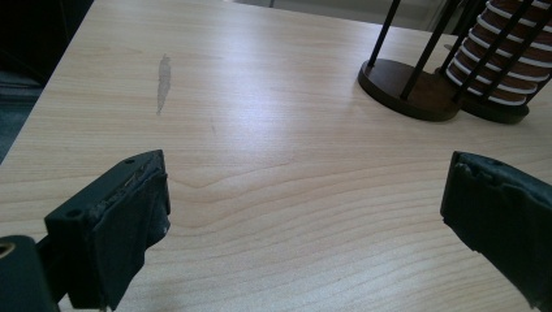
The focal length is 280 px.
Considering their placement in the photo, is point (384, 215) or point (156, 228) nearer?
point (156, 228)

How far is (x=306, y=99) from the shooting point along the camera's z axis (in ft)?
0.813

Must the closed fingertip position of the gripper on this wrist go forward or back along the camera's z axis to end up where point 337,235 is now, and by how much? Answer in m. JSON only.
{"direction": "forward", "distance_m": 0.034}

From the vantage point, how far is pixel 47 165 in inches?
5.63

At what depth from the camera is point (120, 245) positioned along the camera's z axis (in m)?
0.064

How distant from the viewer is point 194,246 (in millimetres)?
128

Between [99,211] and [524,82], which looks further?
[524,82]

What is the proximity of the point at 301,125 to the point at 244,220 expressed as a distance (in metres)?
0.099

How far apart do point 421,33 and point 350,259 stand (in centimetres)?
53.6

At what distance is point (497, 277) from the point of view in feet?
0.489

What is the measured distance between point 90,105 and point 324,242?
170mm

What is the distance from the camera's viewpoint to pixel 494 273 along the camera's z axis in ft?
0.493

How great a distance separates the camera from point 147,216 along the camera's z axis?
7.5 cm

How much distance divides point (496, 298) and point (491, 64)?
0.771 ft

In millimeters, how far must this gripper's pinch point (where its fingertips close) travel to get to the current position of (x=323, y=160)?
81

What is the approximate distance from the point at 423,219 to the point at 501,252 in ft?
0.342

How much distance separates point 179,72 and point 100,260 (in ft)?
0.679

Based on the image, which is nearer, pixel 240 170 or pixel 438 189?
pixel 240 170

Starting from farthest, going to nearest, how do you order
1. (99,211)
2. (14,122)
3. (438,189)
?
(14,122) → (438,189) → (99,211)

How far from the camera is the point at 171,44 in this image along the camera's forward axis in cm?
27.2

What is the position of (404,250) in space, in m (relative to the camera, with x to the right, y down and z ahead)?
(0.068, 0.050, 0.150)

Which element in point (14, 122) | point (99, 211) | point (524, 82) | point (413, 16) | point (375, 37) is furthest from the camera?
point (413, 16)

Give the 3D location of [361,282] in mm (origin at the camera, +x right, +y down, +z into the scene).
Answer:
(40, 59, 131)

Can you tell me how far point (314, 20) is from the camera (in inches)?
17.33

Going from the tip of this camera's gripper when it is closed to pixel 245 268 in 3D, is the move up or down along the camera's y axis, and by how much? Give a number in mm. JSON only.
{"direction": "down", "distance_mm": 42}

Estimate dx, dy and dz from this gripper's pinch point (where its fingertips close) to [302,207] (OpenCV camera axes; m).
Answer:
(0.005, 0.021, 0.044)

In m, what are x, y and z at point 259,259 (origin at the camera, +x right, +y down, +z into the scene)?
(-0.007, 0.047, 0.129)
